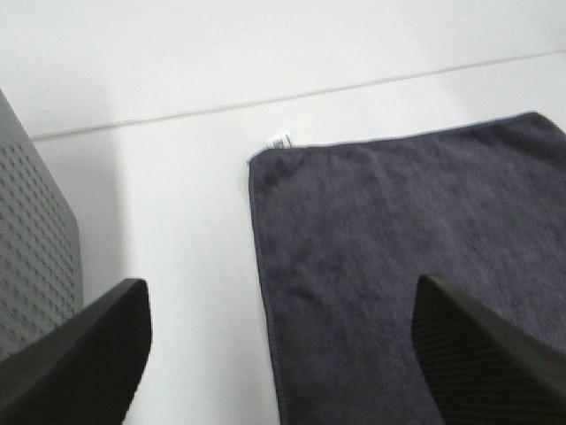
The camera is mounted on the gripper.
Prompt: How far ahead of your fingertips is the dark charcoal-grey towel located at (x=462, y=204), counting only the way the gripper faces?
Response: 26.4 centimetres

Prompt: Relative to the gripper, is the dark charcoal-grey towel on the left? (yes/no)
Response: No

